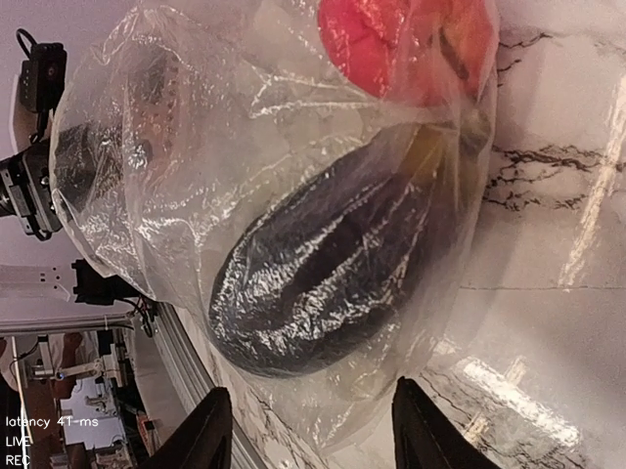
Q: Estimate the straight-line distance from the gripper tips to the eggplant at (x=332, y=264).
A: 1.7 in
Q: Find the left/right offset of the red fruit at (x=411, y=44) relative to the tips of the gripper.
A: right by 1.3 in
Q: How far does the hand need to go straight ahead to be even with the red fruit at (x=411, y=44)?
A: 2.0 in
